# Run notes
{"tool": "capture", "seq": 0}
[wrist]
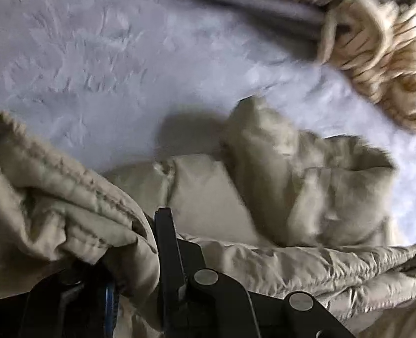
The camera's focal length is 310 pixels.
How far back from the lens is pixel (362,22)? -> ~14.3in
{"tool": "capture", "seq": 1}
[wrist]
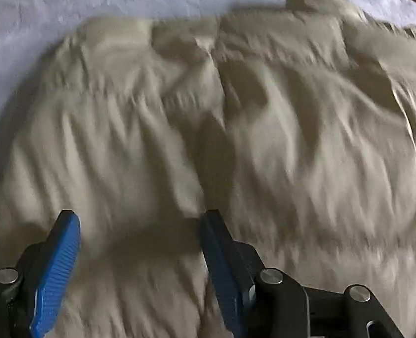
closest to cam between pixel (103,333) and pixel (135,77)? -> pixel (103,333)
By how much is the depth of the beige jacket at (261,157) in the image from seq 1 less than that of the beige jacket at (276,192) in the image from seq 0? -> 4.9in
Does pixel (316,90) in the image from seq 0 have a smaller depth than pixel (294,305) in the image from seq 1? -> no
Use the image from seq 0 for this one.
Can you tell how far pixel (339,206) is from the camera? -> ~11.1in
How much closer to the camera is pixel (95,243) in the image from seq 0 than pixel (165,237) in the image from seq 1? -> 1.9in
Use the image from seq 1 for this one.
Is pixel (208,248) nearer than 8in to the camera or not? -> yes
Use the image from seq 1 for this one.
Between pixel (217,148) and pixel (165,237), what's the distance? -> ~1.6in
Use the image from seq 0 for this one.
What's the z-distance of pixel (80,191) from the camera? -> ~2.9in
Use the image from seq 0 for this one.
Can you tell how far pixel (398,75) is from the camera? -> ~17.9in
